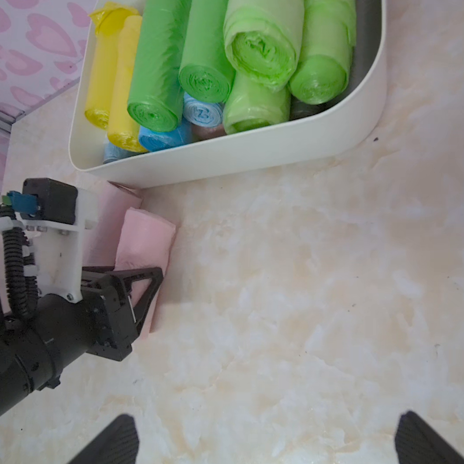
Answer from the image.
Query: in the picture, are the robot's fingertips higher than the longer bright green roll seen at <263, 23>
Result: No.
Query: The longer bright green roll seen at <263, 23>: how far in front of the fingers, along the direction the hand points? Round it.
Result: 17 cm.
